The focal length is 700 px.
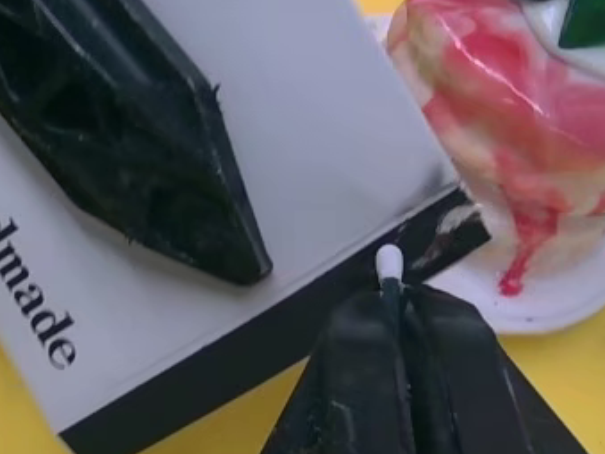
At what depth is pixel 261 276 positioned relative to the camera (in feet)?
0.34

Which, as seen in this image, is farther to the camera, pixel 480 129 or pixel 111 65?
pixel 480 129

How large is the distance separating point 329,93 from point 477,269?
0.337ft

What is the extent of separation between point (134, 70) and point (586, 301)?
0.488 ft

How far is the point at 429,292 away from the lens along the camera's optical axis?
96mm

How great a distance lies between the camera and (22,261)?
0.12 m

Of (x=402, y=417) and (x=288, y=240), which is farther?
(x=288, y=240)

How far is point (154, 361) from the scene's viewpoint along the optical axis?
0.375 ft

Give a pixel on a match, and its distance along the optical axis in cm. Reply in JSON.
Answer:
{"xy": [388, 263], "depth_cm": 10.4}

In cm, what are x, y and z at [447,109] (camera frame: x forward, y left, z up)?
(17.0, -3.5, 2.8)

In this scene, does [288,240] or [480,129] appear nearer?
[288,240]

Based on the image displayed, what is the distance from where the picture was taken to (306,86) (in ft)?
0.34

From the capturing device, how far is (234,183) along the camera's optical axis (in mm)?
103

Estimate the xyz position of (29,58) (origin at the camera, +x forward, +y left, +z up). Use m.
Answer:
(0.105, 0.040, 0.025)

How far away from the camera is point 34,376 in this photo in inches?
4.69

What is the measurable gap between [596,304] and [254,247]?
0.436 feet

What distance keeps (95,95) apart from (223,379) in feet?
0.16

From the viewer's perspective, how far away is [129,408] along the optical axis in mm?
117
